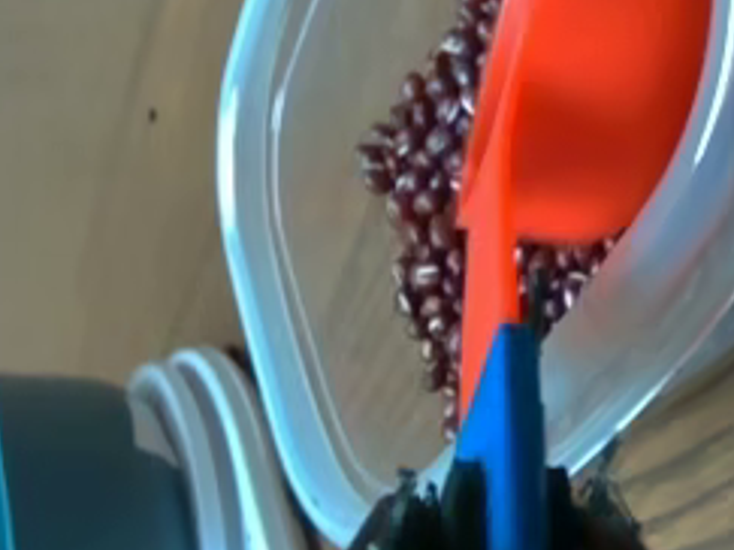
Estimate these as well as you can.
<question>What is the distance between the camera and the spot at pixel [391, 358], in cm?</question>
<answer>Close to 21.5 centimeters.</answer>
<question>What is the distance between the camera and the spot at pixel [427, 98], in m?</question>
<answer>I'd say 0.218 meters.</answer>
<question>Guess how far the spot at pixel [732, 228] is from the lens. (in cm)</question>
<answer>Looks like 9.9 centimeters.</answer>
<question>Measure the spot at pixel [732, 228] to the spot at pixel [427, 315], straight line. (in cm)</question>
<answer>~12.0 centimeters</answer>
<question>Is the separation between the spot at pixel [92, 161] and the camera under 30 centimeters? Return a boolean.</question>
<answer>false</answer>
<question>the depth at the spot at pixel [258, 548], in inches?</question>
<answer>About 15.5 inches from the camera.</answer>
